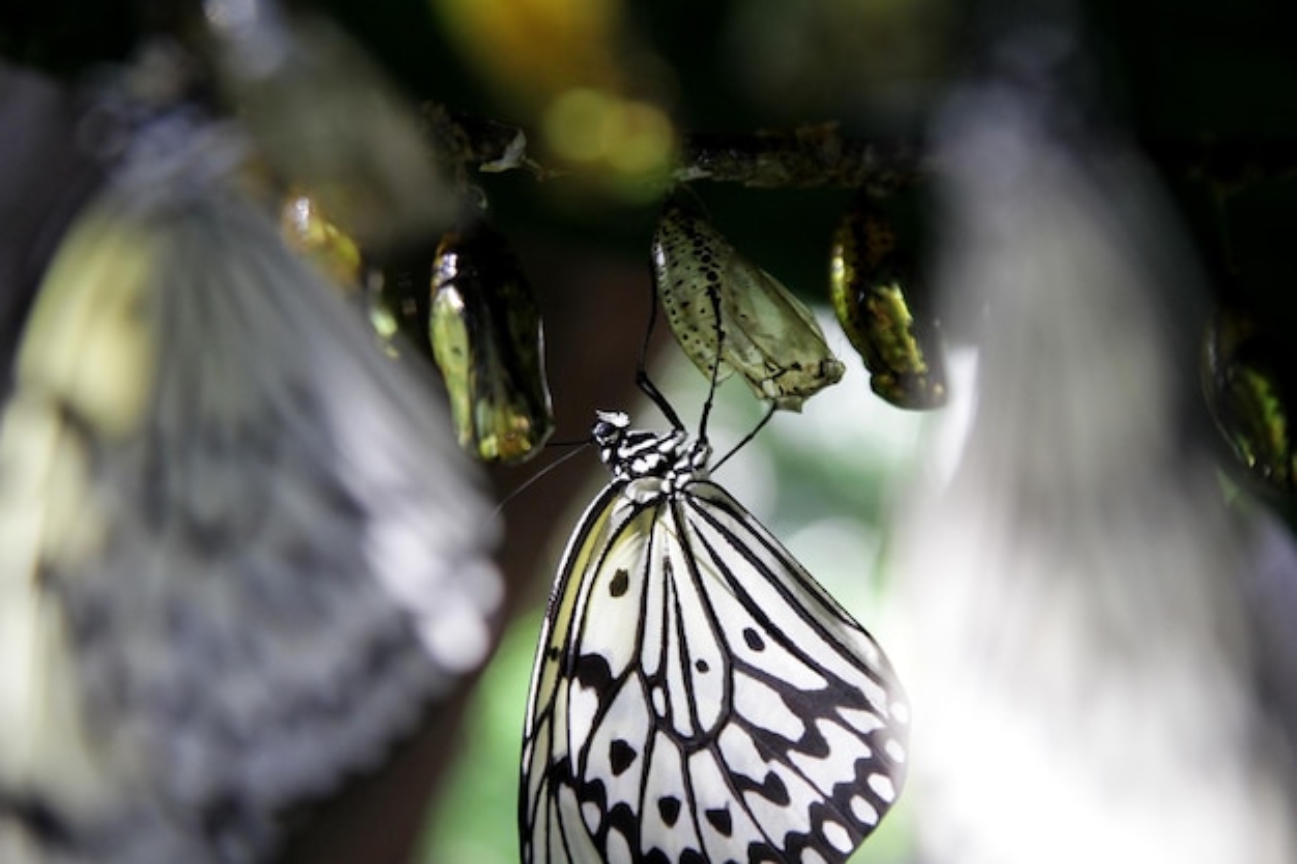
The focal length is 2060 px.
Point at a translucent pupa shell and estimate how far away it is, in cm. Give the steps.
Pixel: (490, 347)
Opposite edges: (467, 228), (512, 461)
Span in pixels = sqrt((512 - 467)**2 + (461 - 228)**2) = 237 px
True span ~ 2.8 cm
Depth = focal length * true span / span in pixels = 2060 * 2.8 / 237 = 24.3 cm
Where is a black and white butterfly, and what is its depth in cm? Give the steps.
Pixel: (697, 682)
Opposite edges: (597, 421), (767, 860)
Span in pixels = sqrt((767 - 597)**2 + (860 - 421)**2) = 471 px
True span ~ 5.8 cm
Depth = focal length * true span / span in pixels = 2060 * 5.8 / 471 = 25.4 cm
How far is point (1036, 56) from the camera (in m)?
0.26
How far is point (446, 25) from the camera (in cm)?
27.6
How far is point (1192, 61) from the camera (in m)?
0.28
